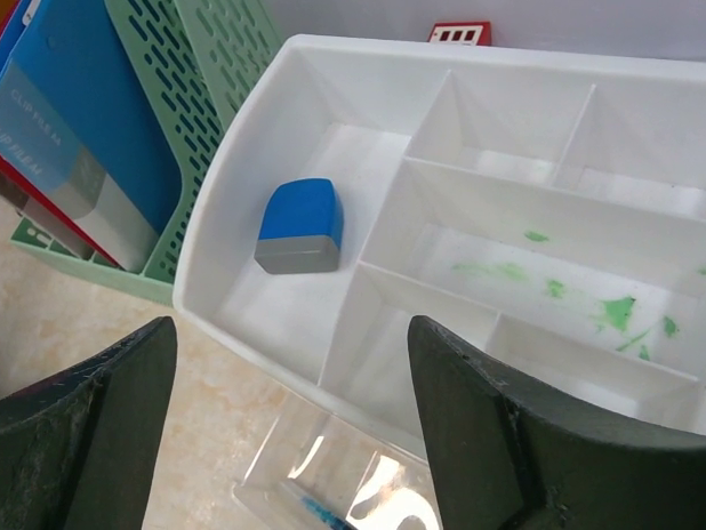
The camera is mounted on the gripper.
[request] Estimate the blue-and-grey eraser's real width, not how big it looks in the image.
[reply] 0.045 m
[request] The blue-and-grey eraser — depth?
[reply] 0.263 m
[request] please estimate depth for the white organizer at (562, 182)
[reply] 0.203 m
